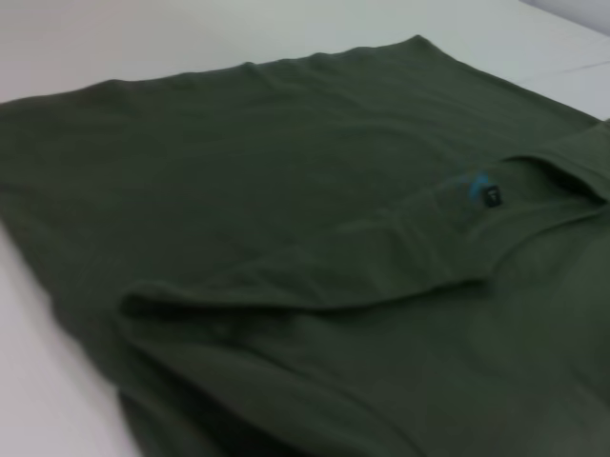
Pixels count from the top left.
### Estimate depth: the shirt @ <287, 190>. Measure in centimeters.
38.7 centimetres

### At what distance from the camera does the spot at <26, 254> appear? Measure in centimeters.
30.4 centimetres

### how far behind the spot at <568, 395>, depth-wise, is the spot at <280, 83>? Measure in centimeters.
25.6 centimetres

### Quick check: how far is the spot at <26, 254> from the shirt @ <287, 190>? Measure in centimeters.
16.2 centimetres

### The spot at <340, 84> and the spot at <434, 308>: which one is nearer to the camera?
the spot at <434, 308>

